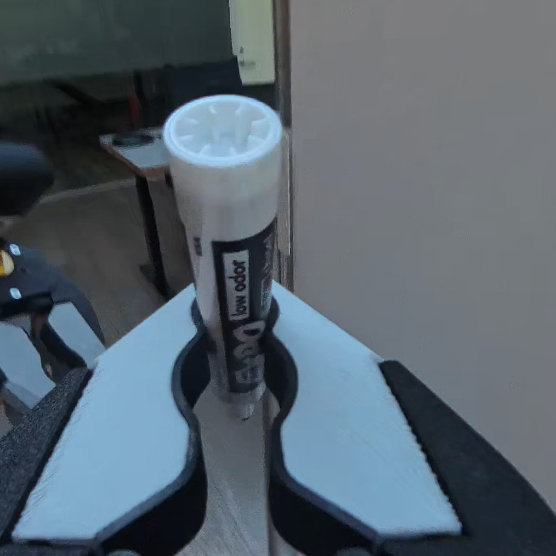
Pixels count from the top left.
What is the depth value of point (x=145, y=306)? Tell me briefly. Answer: Approximately 2.239 metres.
Order point (x=356, y=410) and point (x=500, y=543) by distance to the camera: which is closest? Tell me briefly. Answer: point (x=500, y=543)
How far off is point (x=508, y=162) from point (x=262, y=507)? Tell me briefly. Answer: Best guess: 1.289 metres.
depth check: point (x=194, y=553) vs point (x=508, y=162), which is farther
Tell me briefly. Answer: Looks like point (x=194, y=553).
What is the depth value of point (x=503, y=541)? Tell me briefly. Answer: Around 0.062 metres.
